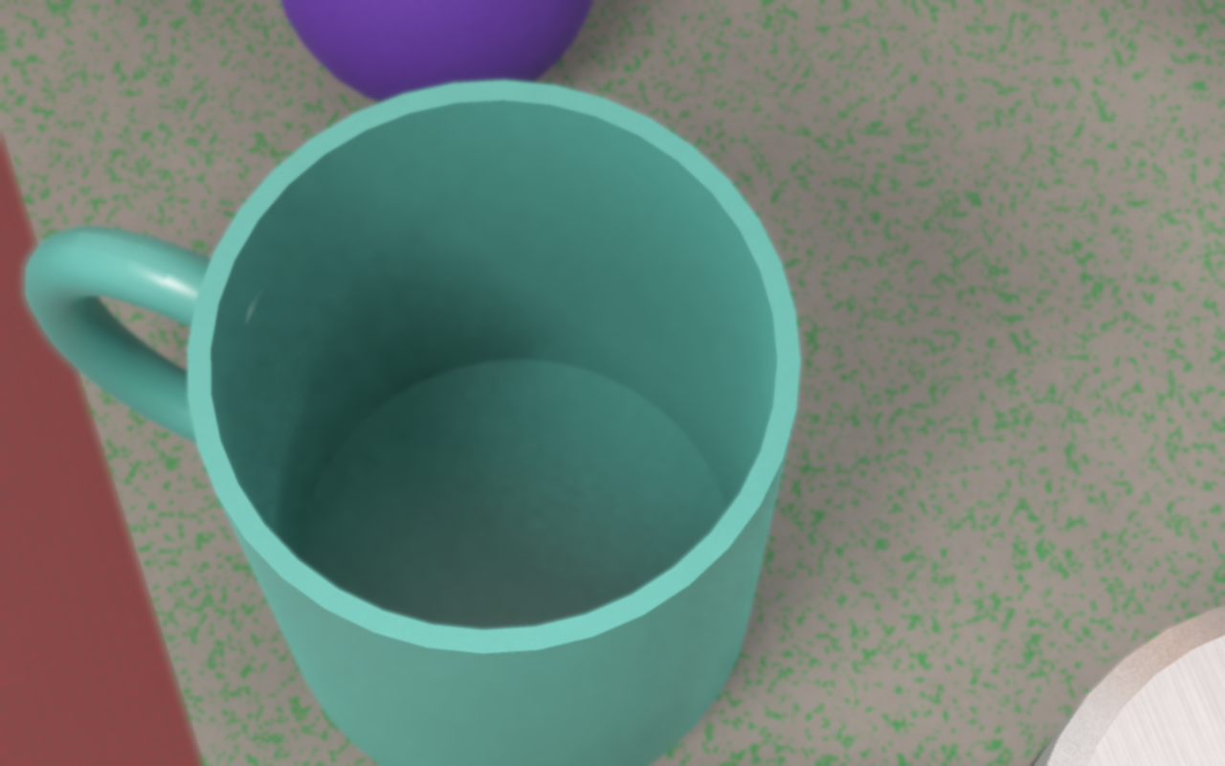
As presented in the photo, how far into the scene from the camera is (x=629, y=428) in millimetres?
411

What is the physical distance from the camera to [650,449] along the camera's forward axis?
41.0 centimetres

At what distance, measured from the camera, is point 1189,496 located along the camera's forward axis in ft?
1.351

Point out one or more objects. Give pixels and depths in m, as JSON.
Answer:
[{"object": "mug", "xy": [475, 415], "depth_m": 0.412}]

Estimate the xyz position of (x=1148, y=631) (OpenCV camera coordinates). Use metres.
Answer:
(0.089, 0.041, 0.404)

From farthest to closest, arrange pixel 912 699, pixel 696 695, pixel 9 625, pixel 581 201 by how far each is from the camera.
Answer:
pixel 9 625 → pixel 912 699 → pixel 696 695 → pixel 581 201

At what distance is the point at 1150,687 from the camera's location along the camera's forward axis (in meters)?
0.288

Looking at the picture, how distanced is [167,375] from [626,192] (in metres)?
0.087

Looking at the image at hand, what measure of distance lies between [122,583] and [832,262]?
85.5 centimetres

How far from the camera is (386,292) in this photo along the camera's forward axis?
373mm

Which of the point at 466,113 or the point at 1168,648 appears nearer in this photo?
the point at 1168,648

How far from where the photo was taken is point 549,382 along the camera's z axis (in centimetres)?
41.4

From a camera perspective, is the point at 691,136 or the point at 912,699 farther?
the point at 691,136

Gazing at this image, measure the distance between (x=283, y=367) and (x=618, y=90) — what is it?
4.18 inches

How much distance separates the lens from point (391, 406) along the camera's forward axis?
412 mm

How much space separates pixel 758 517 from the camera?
12.27 inches

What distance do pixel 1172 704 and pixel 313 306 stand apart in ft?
0.457

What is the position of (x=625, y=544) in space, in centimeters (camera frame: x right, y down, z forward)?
(0.2, 2.7, 40.4)
